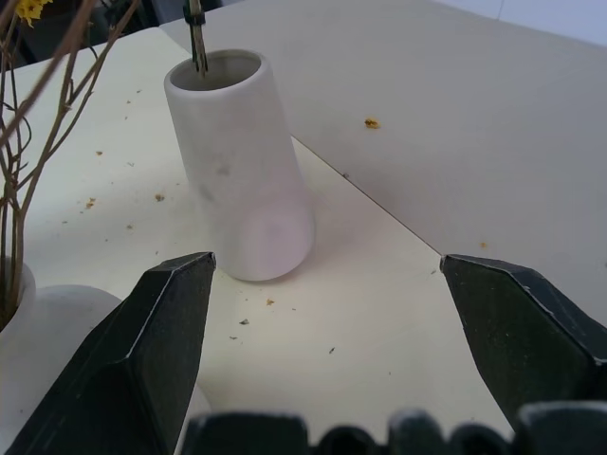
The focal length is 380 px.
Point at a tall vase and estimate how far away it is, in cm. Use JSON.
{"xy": [239, 165], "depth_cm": 20.5}
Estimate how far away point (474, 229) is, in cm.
29.5
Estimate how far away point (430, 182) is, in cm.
33.8
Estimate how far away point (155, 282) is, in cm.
7.3
